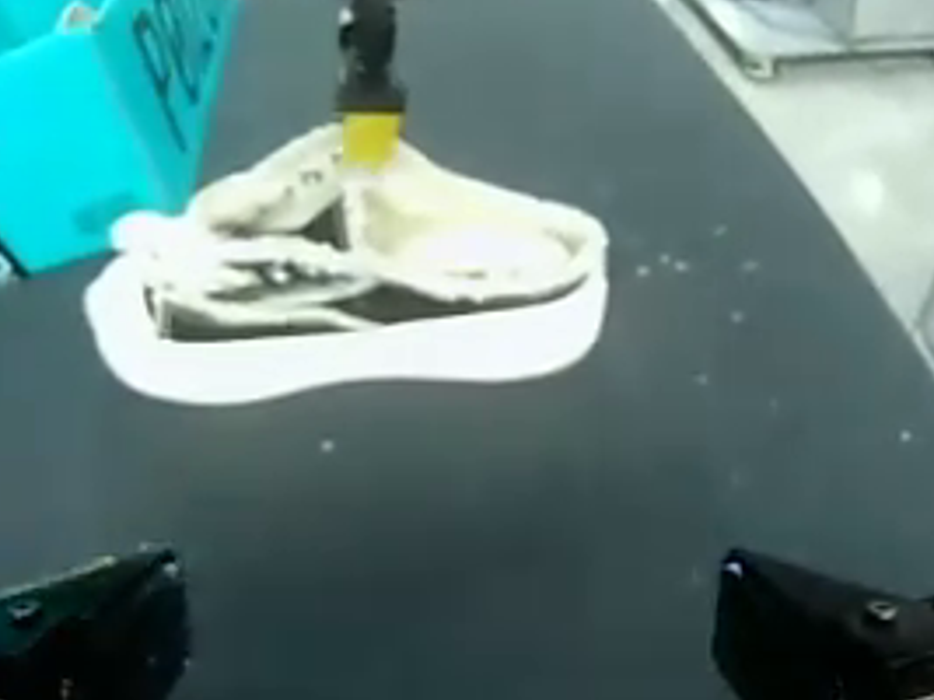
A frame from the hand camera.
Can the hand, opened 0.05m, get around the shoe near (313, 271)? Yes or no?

No

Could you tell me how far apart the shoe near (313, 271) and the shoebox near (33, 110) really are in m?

0.239

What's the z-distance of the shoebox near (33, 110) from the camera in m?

0.382

